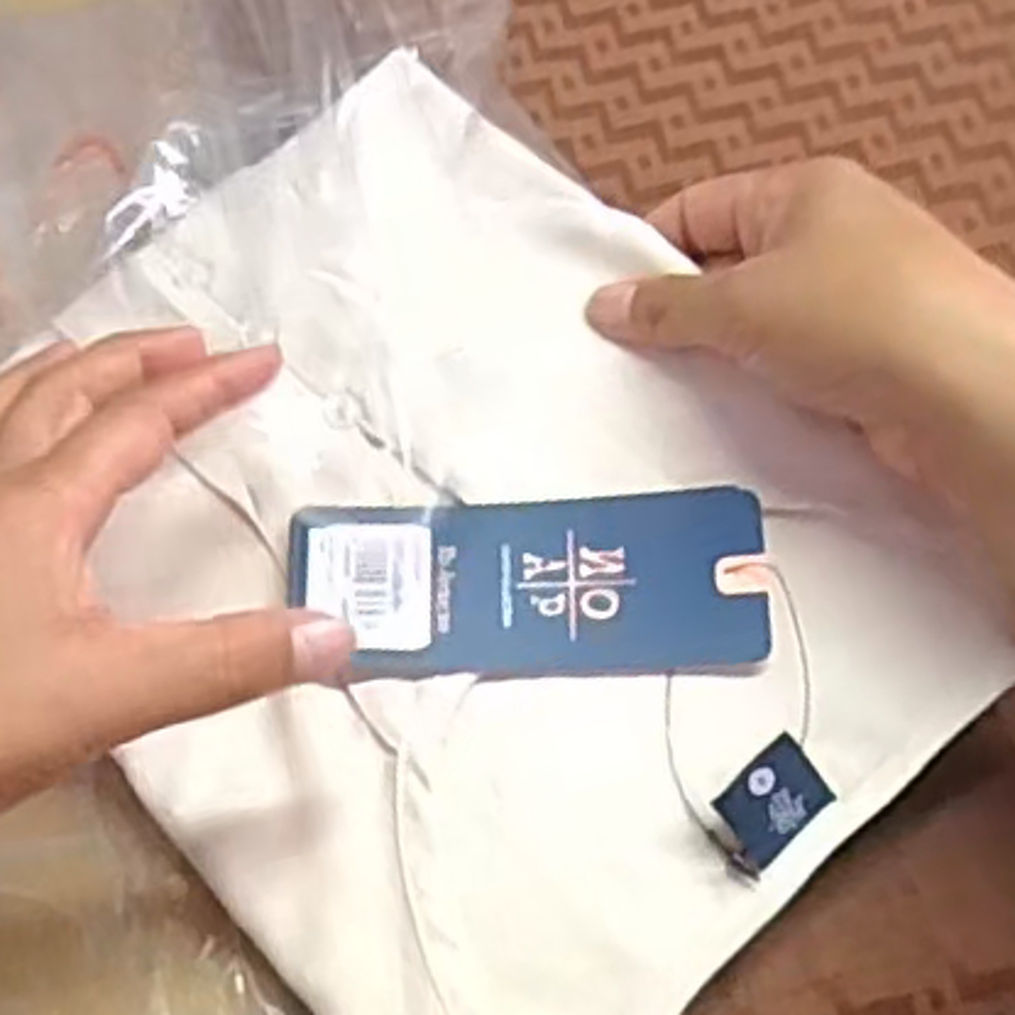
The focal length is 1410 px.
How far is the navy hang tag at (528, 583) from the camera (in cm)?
36.4
